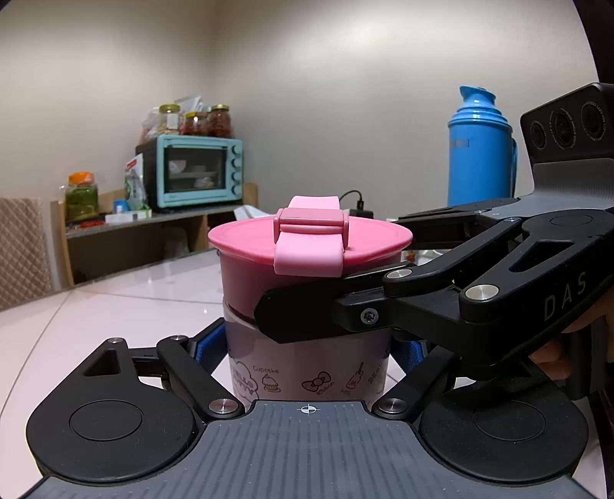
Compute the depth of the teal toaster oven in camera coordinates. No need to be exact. About 109 centimeters.
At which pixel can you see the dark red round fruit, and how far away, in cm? I can't spot any dark red round fruit.
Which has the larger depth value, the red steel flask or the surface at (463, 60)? There isn't a red steel flask in this view.
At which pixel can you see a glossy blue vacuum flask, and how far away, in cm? (480, 150), 37 centimeters
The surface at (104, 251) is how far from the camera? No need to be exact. About 96 centimeters.
